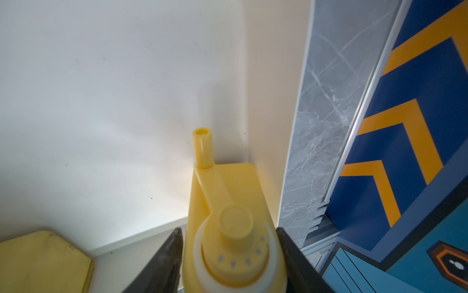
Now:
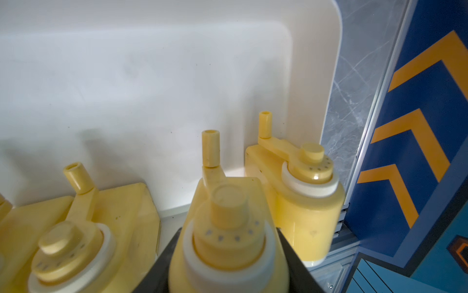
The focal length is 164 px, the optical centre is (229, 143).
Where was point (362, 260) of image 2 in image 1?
[340, 249]
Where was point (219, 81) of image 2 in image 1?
[129, 86]
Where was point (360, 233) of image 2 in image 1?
[340, 224]
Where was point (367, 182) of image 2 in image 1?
[350, 176]
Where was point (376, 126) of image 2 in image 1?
[365, 116]
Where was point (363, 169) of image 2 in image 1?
[346, 162]
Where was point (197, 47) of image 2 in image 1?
[68, 30]
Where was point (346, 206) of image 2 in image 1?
[327, 202]
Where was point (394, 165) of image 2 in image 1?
[380, 161]
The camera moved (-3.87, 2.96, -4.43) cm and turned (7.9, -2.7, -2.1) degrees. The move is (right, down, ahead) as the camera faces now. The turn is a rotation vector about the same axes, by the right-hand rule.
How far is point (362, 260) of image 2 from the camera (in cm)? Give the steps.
Match in image 1: (340, 249)
Lens distortion: small, but non-square pixels can throw off triangulation
Estimated depth ≈ 34.0 cm
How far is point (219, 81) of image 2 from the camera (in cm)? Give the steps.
Match in image 1: (129, 86)
Lens distortion: small, but non-square pixels can throw off triangulation
Estimated depth ≈ 13.5 cm
